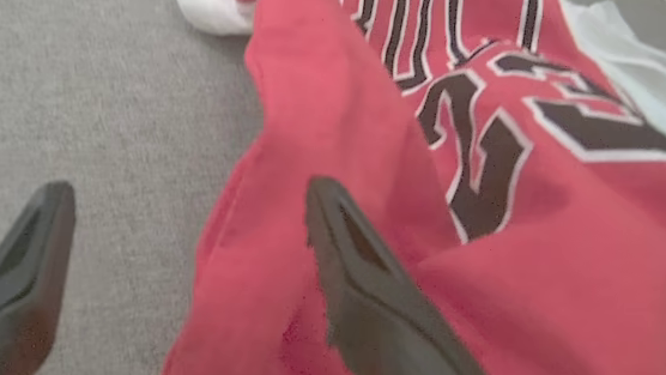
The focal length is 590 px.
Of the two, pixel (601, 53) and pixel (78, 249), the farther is pixel (601, 53).
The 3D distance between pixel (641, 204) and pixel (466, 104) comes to 6 cm.
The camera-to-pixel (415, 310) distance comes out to 8 cm.
